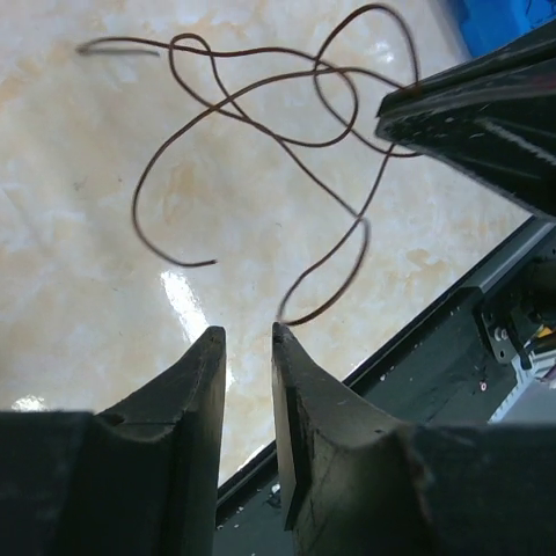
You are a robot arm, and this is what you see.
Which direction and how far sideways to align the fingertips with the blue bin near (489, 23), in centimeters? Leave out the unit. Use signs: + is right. 20.6
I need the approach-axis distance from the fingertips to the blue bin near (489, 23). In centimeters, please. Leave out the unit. 33.5
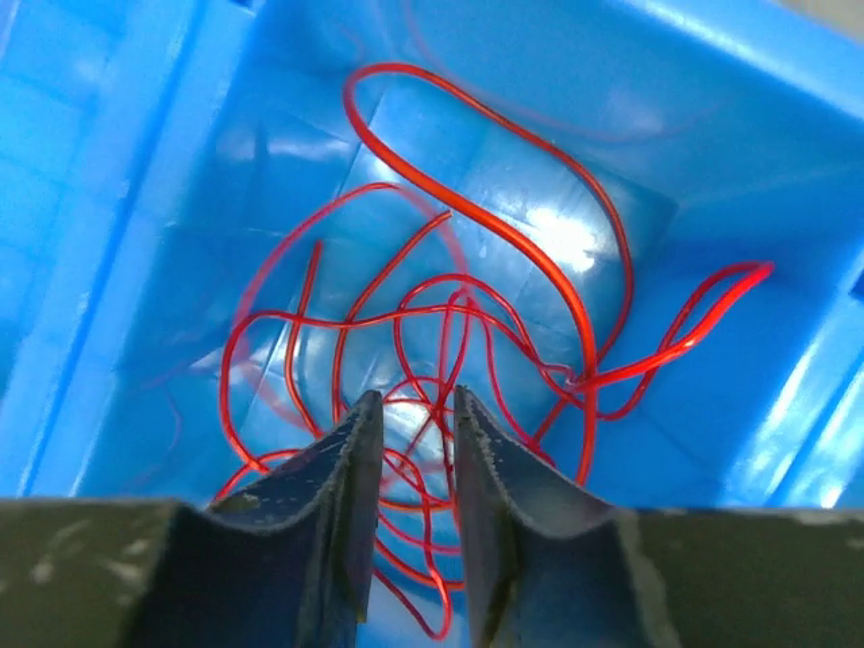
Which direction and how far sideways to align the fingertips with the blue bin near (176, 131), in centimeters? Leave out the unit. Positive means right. -5.0
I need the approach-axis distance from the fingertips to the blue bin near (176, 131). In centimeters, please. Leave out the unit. 2.2
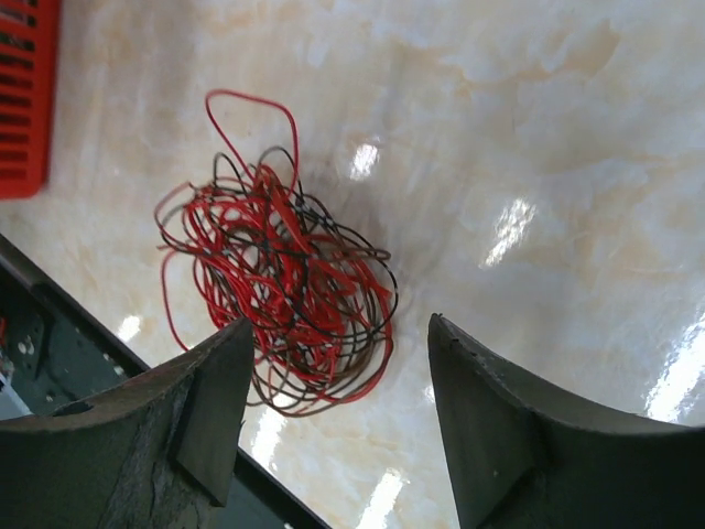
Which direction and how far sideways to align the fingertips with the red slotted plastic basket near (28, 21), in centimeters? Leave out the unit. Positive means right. -24.6
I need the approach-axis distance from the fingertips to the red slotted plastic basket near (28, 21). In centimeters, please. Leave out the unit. 27.9
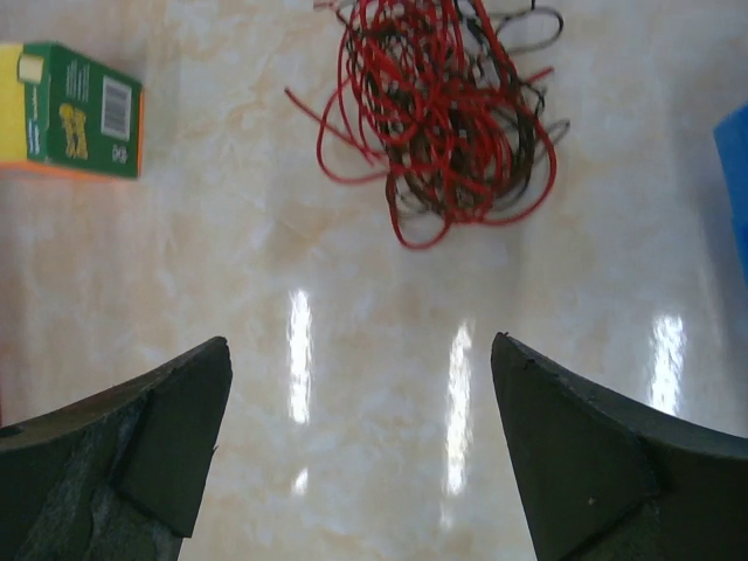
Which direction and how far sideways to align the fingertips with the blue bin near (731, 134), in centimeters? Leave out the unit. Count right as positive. 15.0
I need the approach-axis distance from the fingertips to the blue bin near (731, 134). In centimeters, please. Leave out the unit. 8.5
